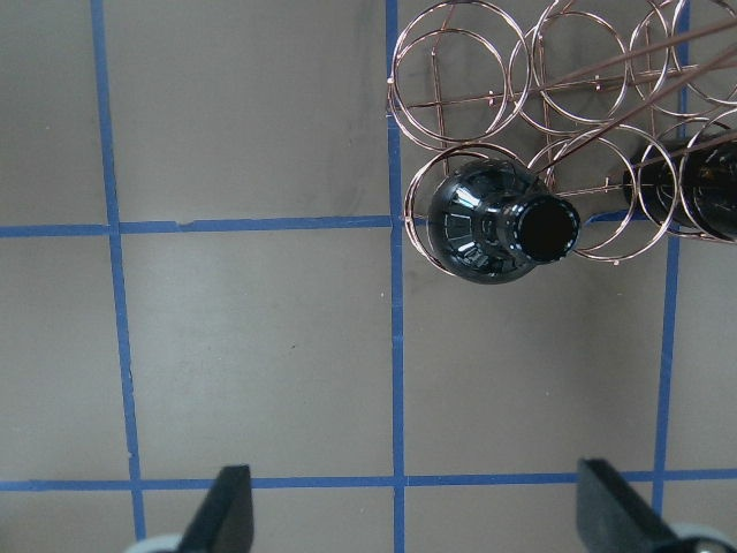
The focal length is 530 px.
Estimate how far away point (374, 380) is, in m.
0.478
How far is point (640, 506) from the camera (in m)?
0.117
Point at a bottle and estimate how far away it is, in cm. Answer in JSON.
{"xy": [498, 225], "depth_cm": 23.5}
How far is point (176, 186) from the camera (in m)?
0.456
